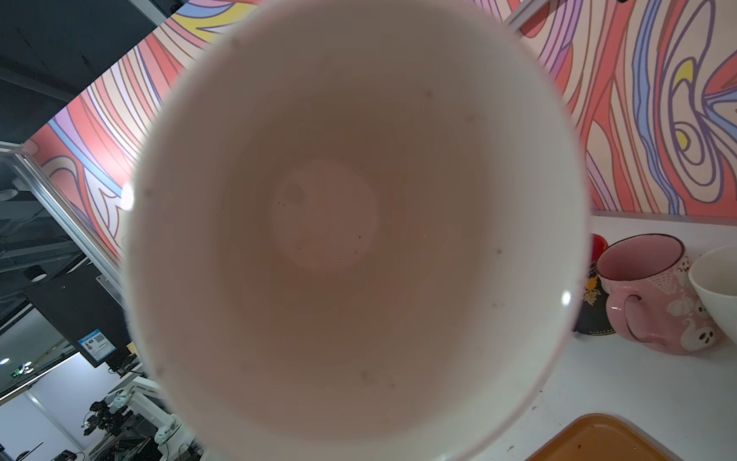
| nearest pick (the pink mug at (647,288), pixel (141,134)) | The pink mug at (647,288). |
| measured depth of pixel (632,430) | 319 millimeters. |
| pixel (601,172) vs pixel (67,3) nearer camera | Pixel (601,172). |
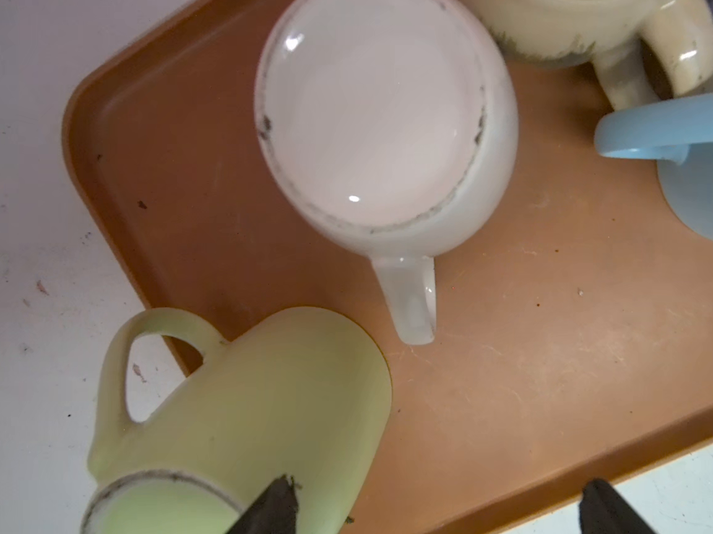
| nearest pick (pixel (122,57), pixel (186,518)) | Pixel (186,518). |
| measured depth of the pale green ceramic mug at (252,415) | 136 millimeters. |
| pixel (356,481) vs pixel (218,251) nearer camera | Pixel (356,481). |
